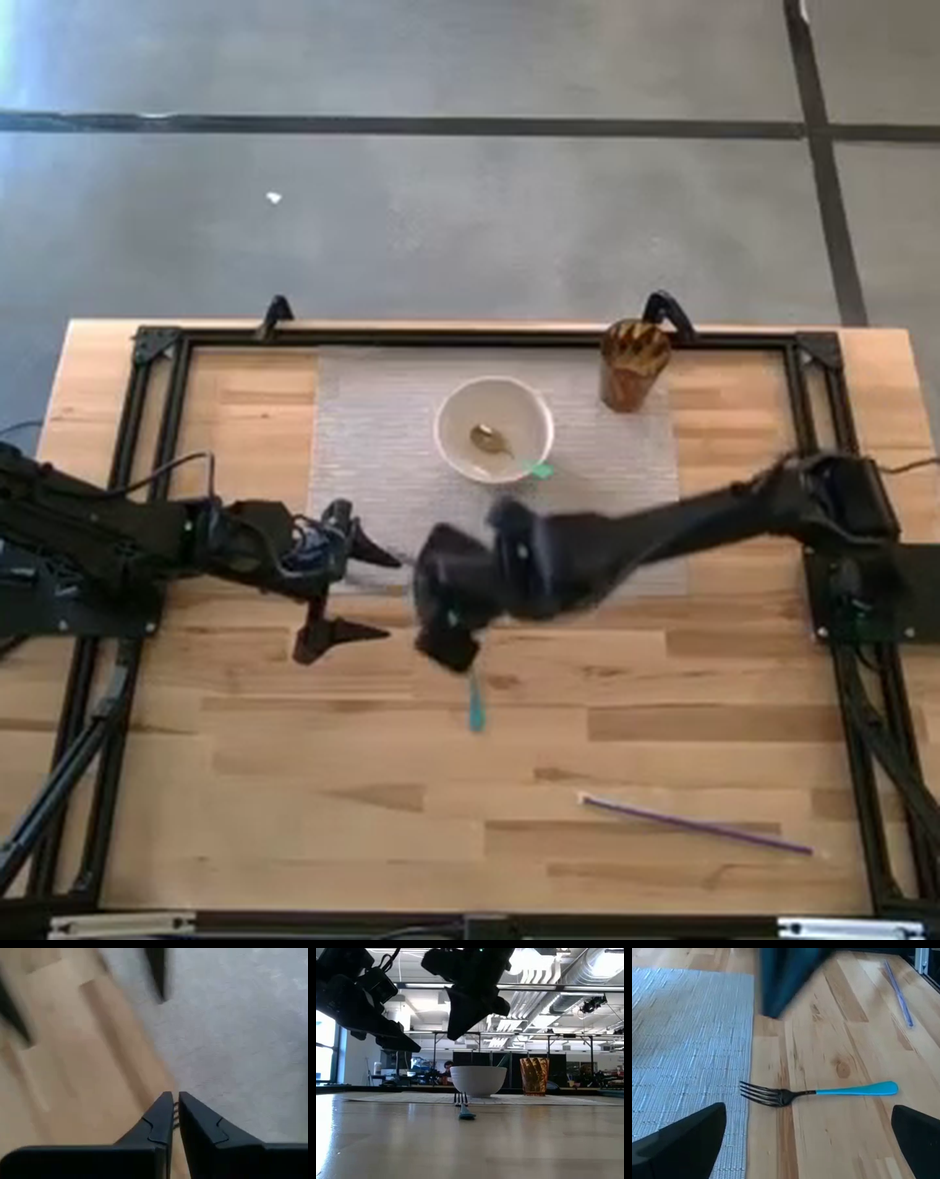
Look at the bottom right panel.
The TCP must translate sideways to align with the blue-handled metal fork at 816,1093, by 1.4 cm to the right.
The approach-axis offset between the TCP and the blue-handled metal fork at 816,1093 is 12.5 cm.
